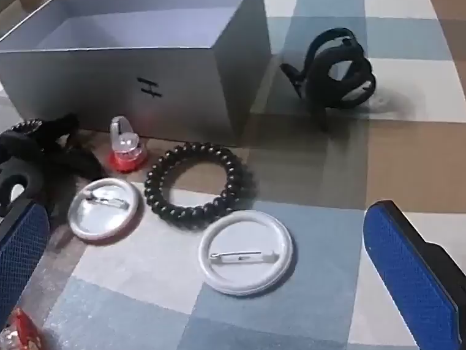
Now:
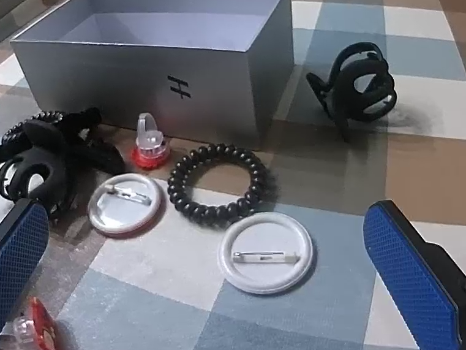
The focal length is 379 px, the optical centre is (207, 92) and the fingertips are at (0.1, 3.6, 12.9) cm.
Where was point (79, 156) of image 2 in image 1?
[57, 164]
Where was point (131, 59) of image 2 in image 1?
[103, 62]
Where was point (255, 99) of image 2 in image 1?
[227, 95]
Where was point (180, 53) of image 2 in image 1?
[149, 54]
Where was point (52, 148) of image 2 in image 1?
[29, 158]
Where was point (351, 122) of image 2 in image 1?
[329, 111]
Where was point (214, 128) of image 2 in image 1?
[189, 126]
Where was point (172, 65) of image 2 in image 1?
[142, 66]
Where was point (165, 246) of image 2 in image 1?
[143, 250]
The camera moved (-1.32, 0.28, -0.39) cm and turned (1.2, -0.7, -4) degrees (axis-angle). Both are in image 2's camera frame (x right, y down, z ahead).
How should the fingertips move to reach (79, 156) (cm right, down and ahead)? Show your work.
Same point in image 1: (57, 164)
Lens distortion: too large to triangulate
Estimated depth: about 21.6 cm
Right of the camera: about -7.7 cm
Down from the camera: about 3.8 cm
From the fingertips = (right, down, depth) - fingertips = (-7.7, 3.8, 21.6) - (0.1, 3.6, 12.9) = (-7.8, 0.2, 8.7) cm
Between the fingers? no
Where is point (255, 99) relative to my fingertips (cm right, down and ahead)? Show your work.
Same point in image 1: (227, 95)
Lens distortion: small
With the camera's turn undone = (227, 95) rotated by (-1.2, 0.7, 4) degrees = (231, 104)
Disparity in x = 231 - 255 = -24 px
Pixels from centre = 231 - 207 = 24 px
Depth = (focal length * move right - pixels from centre * move ahead) / disparity = (379 * (-1.32) - 24 * (-0.39)) / (-24) = (-500.28 - (-9.36)) / (-24) = -490.92 / (-24) = 20.5 cm
Right of the camera = (x - centre x) * depth / focal length = (255 - 207) * 20.5 / 379 = 2.6 cm
Down from the camera = (y - centre y) * depth / focal length = (99 - 92) * 20.5 / 379 = 0.4 cm
From the fingertips = (right, down, depth) - fingertips = (2.6, 0.4, 20.5) - (0.1, 3.6, 12.9) = (2.5, -3.2, 7.6) cm
Between the fingers? no
